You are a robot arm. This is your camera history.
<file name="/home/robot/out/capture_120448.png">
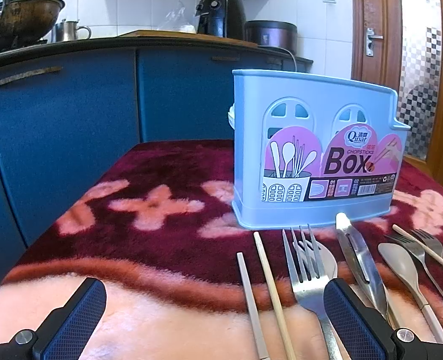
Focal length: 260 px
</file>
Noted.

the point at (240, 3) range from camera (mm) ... 1081
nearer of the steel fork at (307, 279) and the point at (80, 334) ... point at (80, 334)
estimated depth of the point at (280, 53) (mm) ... 1131
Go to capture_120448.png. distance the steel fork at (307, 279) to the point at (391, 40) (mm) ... 1586
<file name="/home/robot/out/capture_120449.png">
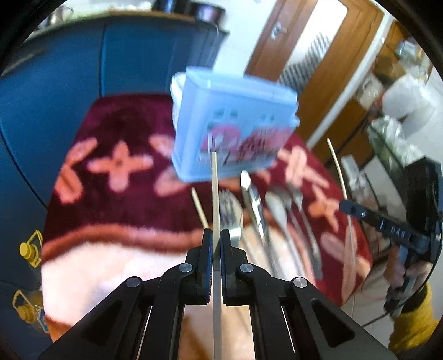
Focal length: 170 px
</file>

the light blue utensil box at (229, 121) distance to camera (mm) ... 183
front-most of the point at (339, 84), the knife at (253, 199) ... knife at (253, 199)
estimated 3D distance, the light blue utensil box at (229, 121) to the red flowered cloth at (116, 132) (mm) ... 210
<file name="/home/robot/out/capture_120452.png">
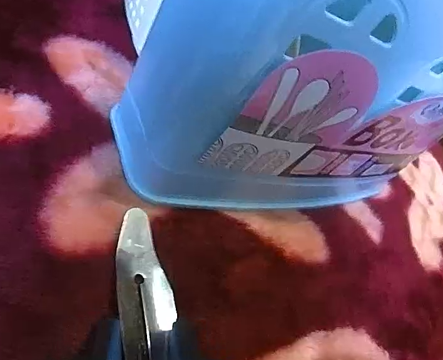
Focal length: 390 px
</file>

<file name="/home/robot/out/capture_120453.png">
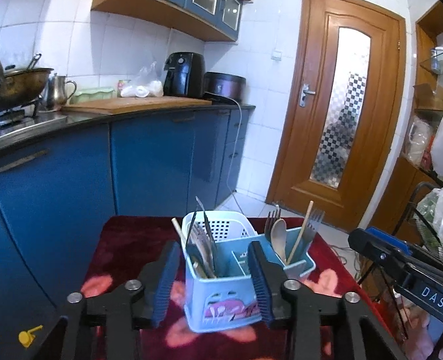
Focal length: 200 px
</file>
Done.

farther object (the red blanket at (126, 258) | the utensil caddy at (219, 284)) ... red blanket
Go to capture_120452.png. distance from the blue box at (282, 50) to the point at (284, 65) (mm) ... 5
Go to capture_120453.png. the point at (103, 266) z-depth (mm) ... 320
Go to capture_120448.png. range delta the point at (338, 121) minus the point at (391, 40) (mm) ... -908
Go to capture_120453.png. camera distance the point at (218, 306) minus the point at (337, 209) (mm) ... -1265
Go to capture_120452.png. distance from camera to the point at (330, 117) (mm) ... 138
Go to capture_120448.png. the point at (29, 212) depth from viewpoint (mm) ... 457
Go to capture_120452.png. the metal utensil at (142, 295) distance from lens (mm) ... 124
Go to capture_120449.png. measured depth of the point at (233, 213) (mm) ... 213
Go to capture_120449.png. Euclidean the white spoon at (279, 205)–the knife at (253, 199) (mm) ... 47
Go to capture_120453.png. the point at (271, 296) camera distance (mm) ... 69
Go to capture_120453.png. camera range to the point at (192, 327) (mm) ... 249
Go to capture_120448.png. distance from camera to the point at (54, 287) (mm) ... 145
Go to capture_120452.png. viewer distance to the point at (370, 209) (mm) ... 238
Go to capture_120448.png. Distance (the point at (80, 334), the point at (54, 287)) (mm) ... 97
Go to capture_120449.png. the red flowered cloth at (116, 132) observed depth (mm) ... 255
